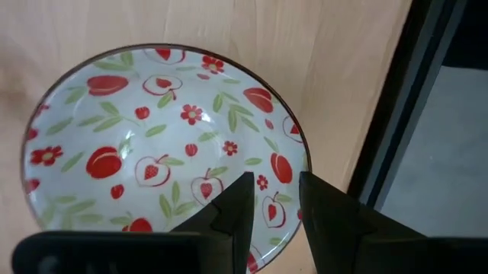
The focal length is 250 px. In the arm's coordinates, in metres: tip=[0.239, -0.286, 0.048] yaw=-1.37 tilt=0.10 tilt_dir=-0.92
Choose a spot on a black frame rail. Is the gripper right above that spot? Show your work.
Black frame rail: at (397, 114)
Spot straight below the gripper: (259, 156)
Gap right in the picture: about 0.088 m
Gap up in the picture: about 0.020 m
Picture right, in the arm's axes = (cos(yaw), sin(yaw)) = (cos(-1.37), sin(-1.37)) = (0.199, -0.980)
Picture up, in the arm's axes = (-sin(yaw), cos(yaw)) = (0.980, 0.199)
Move = gap right * picture right + gap up * picture up = 0.088 * (0.199, -0.980) + 0.020 * (0.980, 0.199) = (0.037, -0.082) m
Goal = tip + move = (0.239, -0.286) + (0.037, -0.082) = (0.276, -0.368) m
Distance to move = sqrt(0.037^2 + (-0.082)^2) = 0.090 m
Lined up (within 0.02 m)? 0.090 >= 0.02, so no
